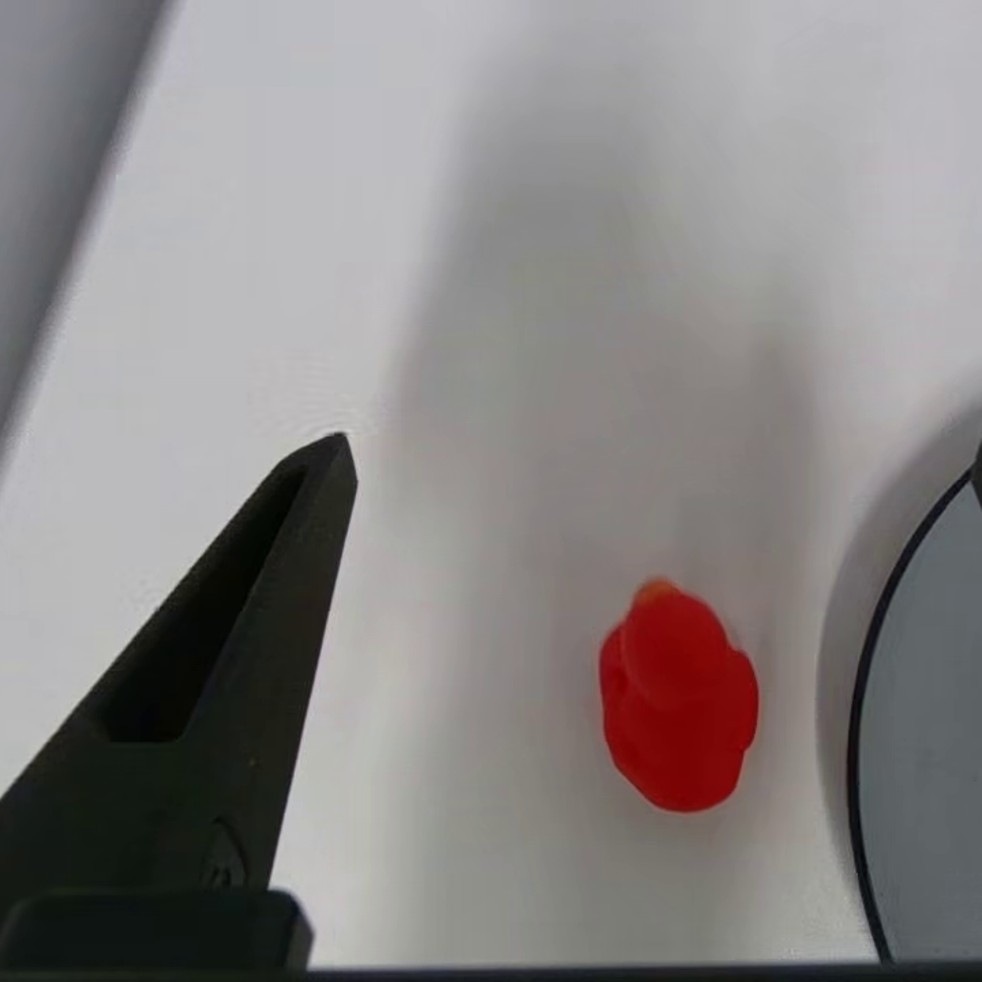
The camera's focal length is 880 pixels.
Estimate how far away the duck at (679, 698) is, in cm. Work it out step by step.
Physical span ≈ 5.7 cm
Opposite edges: (679, 587), (679, 812)
Apparent span = 812 - 587 = 225 px
Distance = focal length * physical span / apparent span = 880 * 5.7 / 225 = 22.3 cm
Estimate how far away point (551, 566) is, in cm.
25.3
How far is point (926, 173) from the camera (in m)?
0.288
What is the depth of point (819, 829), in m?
0.231
